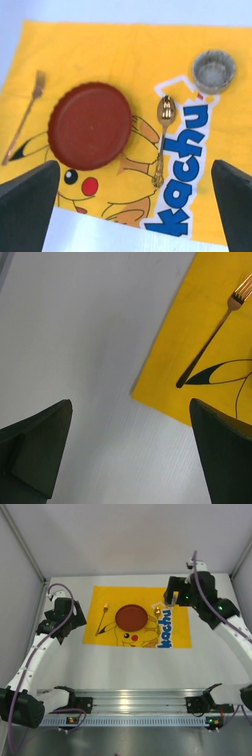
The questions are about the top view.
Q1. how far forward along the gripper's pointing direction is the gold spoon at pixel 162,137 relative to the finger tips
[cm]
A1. 20.5 centimetres

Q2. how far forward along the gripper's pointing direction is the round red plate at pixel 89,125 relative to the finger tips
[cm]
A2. 24.8 centimetres

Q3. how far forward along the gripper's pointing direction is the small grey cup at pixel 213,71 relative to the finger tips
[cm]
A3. 29.3 centimetres

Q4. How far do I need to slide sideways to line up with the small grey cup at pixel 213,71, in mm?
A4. 133 millimetres to the right

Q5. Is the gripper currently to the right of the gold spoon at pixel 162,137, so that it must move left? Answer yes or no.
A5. No

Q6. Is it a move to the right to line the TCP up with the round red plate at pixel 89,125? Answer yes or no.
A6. No

